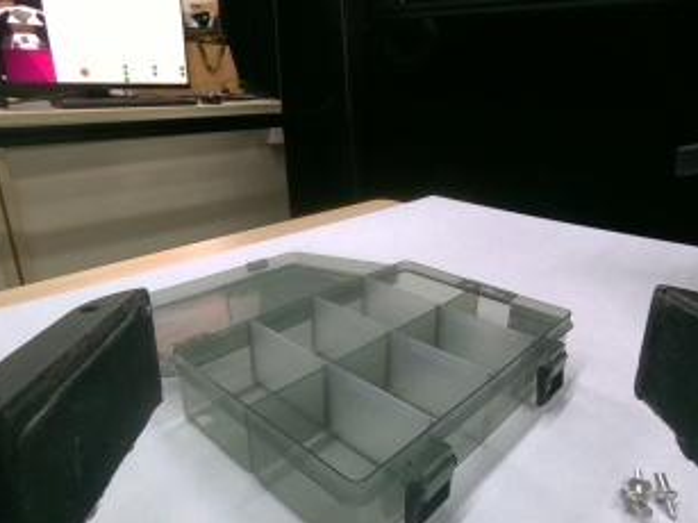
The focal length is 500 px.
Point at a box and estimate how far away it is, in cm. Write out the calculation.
Location: (369, 362)
Endpoints: (181, 388), (512, 412)
Apparent size = sqrt((512 - 181)^2 + (412 - 388)^2) = 332 px
True size: about 17.2 cm
Distance = focal length * true size / apparent size = 500 * 17.2 / 332 = 25.9 cm
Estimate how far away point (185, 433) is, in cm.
25.3
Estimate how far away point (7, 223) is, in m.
1.283
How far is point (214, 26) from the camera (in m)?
1.907
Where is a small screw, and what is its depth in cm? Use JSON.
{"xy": [667, 494], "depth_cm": 21.7}
